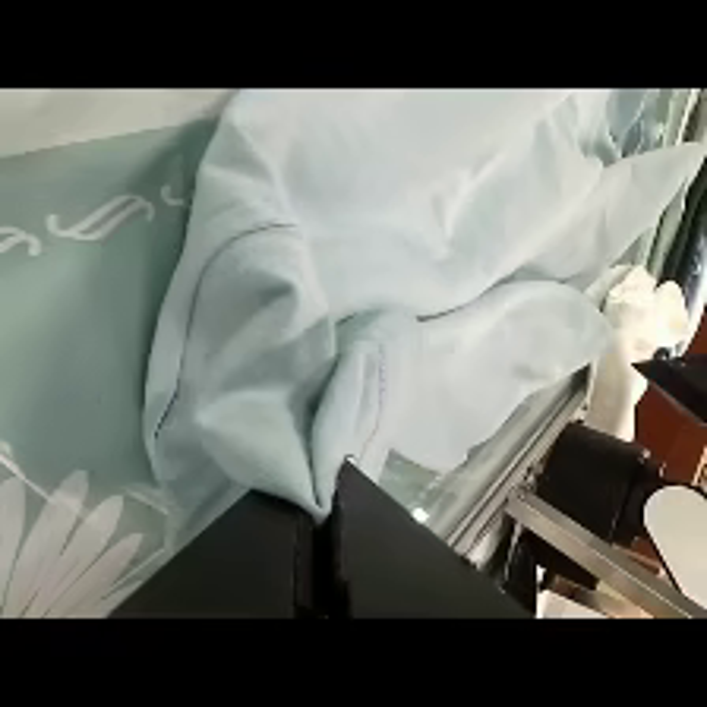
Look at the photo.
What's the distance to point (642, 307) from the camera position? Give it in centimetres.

73.7 cm.

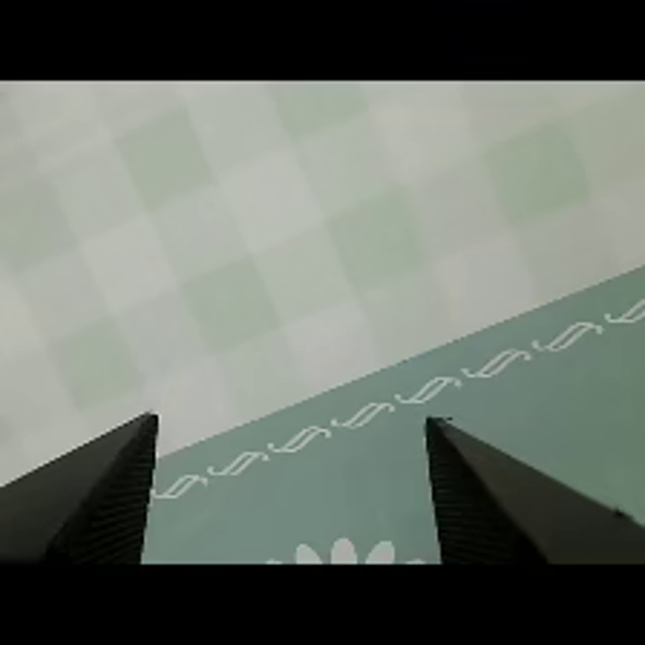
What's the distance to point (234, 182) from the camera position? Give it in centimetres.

33.1 cm.

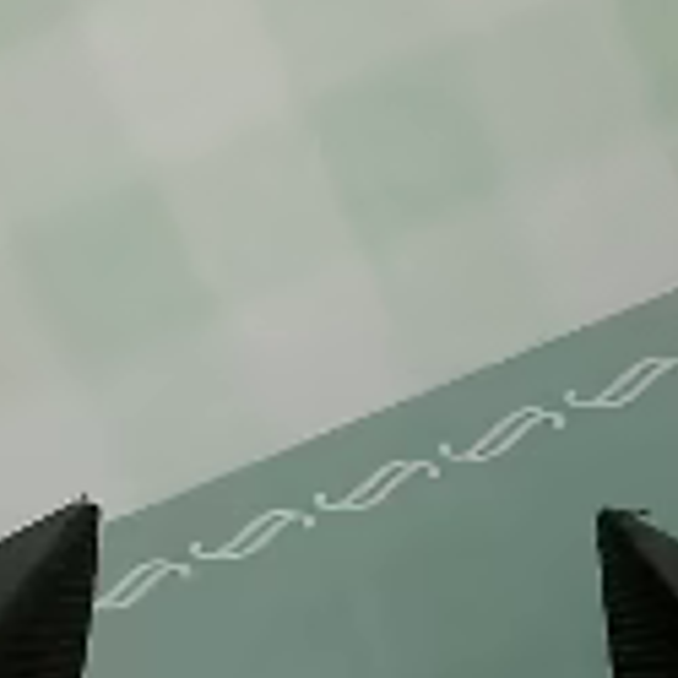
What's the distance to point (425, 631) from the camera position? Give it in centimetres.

34.5 cm.

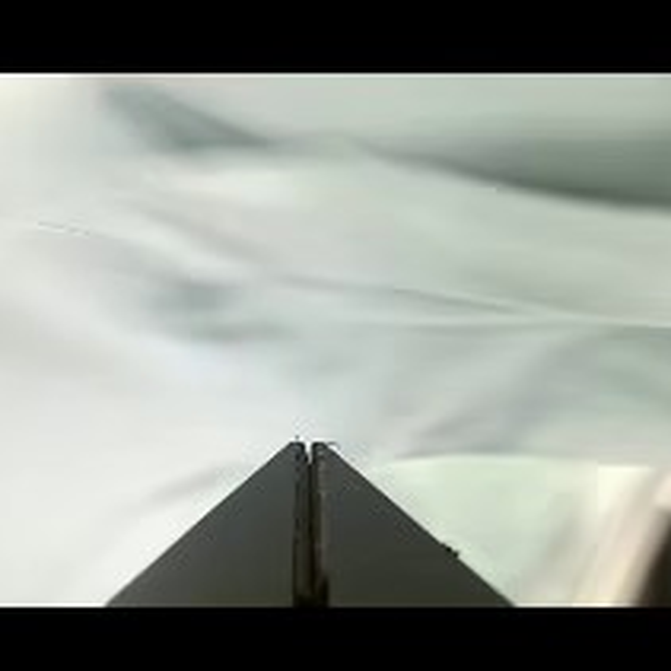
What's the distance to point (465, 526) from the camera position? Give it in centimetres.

41.0 cm.

